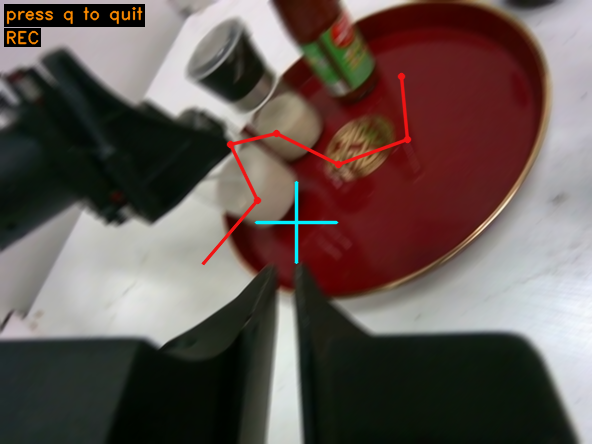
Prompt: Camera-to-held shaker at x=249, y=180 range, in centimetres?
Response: 30.5

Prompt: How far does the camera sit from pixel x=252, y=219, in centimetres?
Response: 32.8

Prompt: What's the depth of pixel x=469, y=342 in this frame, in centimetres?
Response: 3.3

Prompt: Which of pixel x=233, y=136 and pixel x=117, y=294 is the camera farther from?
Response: pixel x=117, y=294

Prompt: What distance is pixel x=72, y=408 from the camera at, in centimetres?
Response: 3.0

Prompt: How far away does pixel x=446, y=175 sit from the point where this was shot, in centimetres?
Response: 27.5

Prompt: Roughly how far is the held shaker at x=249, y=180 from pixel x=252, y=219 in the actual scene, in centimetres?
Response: 3.9

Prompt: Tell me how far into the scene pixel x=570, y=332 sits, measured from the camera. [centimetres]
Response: 19.7

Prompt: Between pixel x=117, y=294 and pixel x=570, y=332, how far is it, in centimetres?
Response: 48.3

